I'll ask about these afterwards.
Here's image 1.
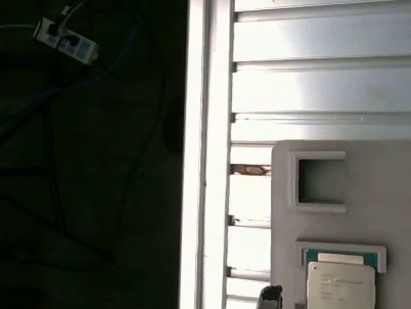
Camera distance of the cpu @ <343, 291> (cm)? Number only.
27.5
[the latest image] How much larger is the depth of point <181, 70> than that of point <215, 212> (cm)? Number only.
83.3
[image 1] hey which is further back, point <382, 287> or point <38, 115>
point <38, 115>
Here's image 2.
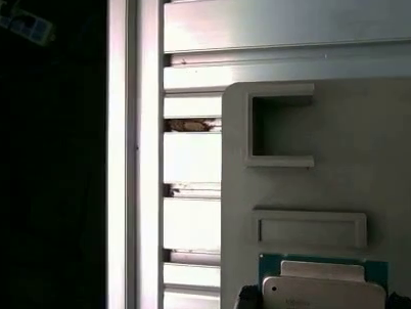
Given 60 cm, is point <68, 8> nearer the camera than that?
no
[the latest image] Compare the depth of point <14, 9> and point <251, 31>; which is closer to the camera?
point <251, 31>
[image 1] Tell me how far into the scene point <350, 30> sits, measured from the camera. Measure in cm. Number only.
29.0
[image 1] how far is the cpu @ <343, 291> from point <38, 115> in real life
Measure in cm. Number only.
115.4
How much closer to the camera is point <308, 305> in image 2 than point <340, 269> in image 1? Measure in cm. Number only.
12.8
